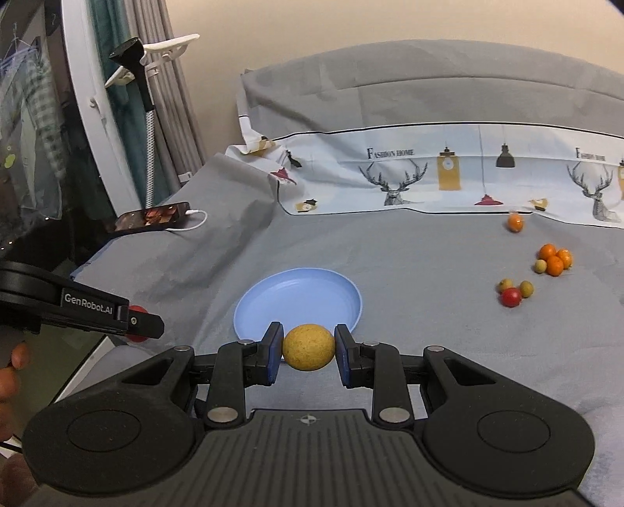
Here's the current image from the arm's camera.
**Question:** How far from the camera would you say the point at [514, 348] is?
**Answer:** around 12.5 inches

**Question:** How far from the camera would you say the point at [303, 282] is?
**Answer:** around 20.2 inches

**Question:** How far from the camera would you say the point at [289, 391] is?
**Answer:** around 13.8 inches

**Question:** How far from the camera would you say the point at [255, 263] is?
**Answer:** around 23.8 inches

